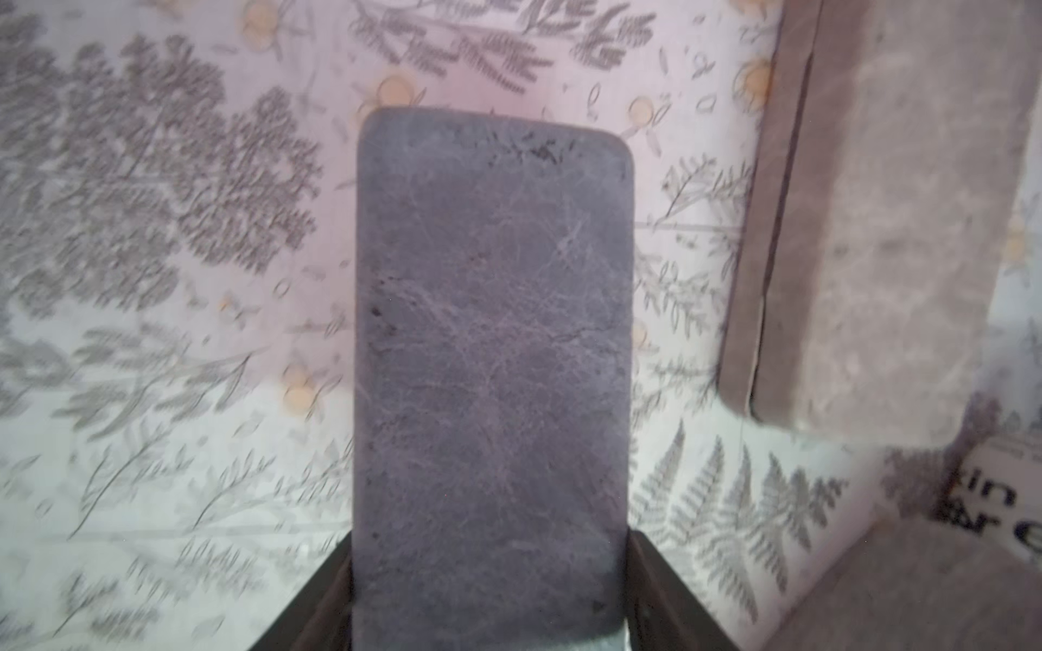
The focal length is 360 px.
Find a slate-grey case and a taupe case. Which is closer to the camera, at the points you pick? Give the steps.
Slate-grey case: pixel (491, 338), depth ≈ 8.0 cm
Taupe case: pixel (874, 226), depth ≈ 11.2 cm
Compare the depths: 8.0 < 11.2
Answer: slate-grey case
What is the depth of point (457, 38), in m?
0.128
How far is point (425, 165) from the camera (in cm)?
7.8
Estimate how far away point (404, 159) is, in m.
0.077
